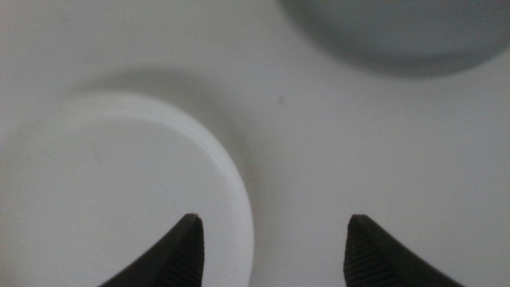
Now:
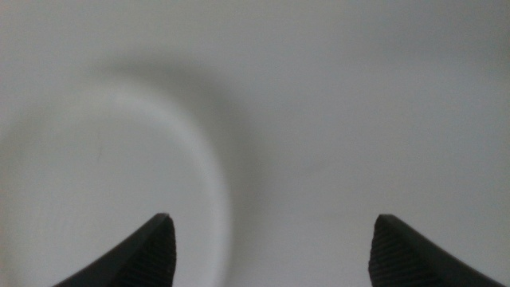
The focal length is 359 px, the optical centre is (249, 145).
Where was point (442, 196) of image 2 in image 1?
[188, 66]
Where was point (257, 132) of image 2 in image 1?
[40, 47]
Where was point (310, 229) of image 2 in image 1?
[94, 114]
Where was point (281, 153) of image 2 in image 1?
[62, 60]
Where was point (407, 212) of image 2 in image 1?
[165, 84]
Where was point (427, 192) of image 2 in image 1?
[177, 66]
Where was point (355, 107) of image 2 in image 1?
[114, 11]
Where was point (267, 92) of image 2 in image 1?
[44, 14]
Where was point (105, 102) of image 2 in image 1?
out of view
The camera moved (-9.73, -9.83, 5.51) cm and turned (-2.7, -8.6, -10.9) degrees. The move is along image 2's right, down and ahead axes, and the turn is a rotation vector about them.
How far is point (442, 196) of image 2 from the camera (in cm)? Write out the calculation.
Same point in image 1: (188, 66)
Lens distortion: small
With the camera's turn undone = (188, 66) rotated by (2.7, 8.6, 10.9) degrees = (259, 44)
Disparity in x = 259 - 442 = -183 px
Pixels from centre = 259 - 249 = 10 px
Depth = (focal length * move right - pixels from centre * move ahead) / disparity = (359 * (-9.73) - 10 * 5.51) / (-183) = (-3493.07 - 55.1) / (-183) = -3548.17 / (-183) = 19.4 cm
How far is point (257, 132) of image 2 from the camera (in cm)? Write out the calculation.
Same point in image 1: (40, 47)
Lens distortion: small
With the camera's turn undone = (40, 47) rotated by (2.7, 8.6, 10.9) degrees = (126, 5)
Disparity in x = 126 - 257 = -131 px
Pixels from centre = 126 - 249 = -123 px
Depth = (focal length * move right - pixels from centre * move ahead) / disparity = (359 * (-9.73) - (-123) * 5.51) / (-131) = (-3493.07 - (-677.73)) / (-131) = -2815.34 / (-131) = 21.5 cm
